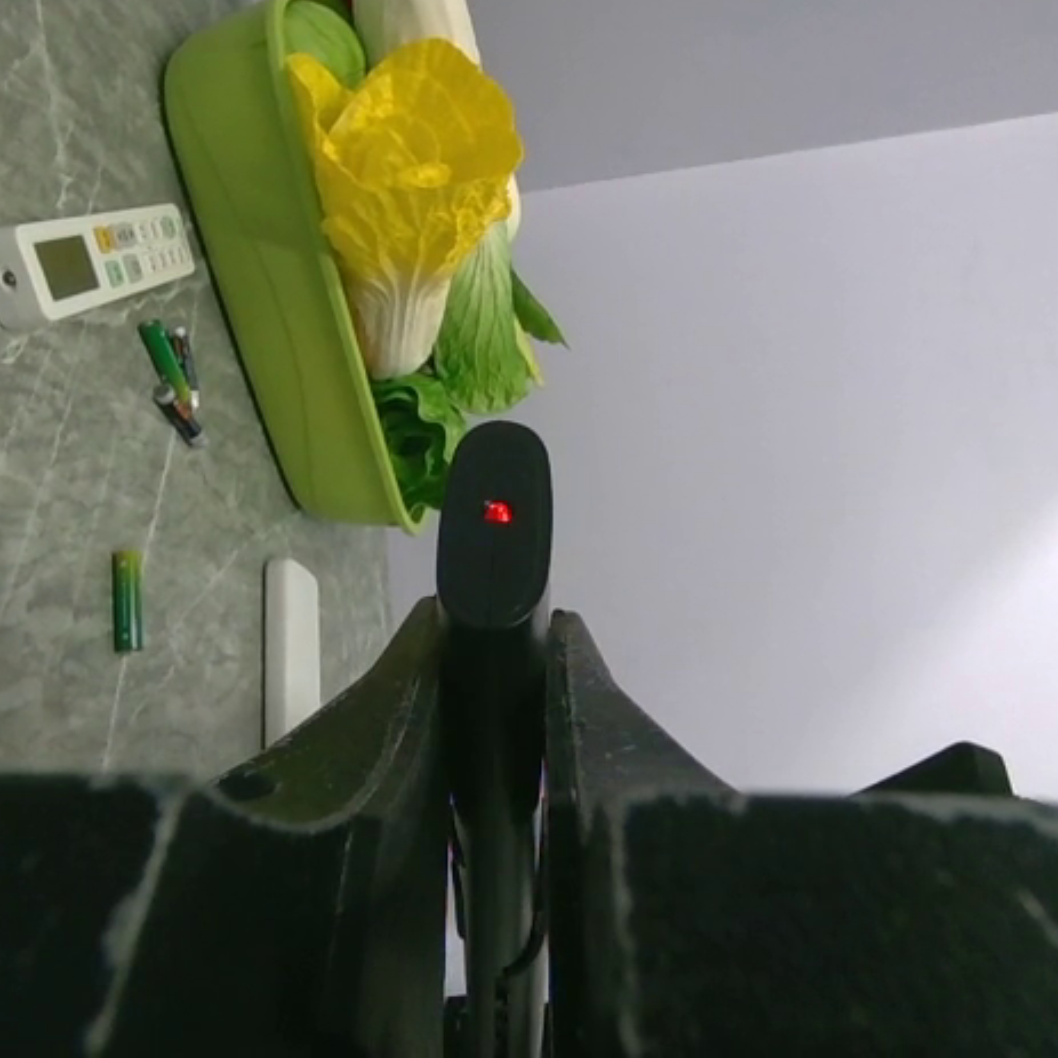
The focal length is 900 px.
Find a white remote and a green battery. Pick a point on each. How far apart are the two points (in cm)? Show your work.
White remote: pixel (49, 270), depth ~ 33.2 cm
Green battery: pixel (124, 560), depth ~ 38.0 cm
Gap across the image ~ 11.1 cm
Depth gap = 38.0 - 33.2 = 4.8 cm
Distance = sqrt(gap across the image**2 + depth gap**2) = sqrt(11.1**2 + 4.8**2) = 12.1 cm
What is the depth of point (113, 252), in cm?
37.9
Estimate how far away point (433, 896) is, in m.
0.097
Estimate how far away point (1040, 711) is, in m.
0.820
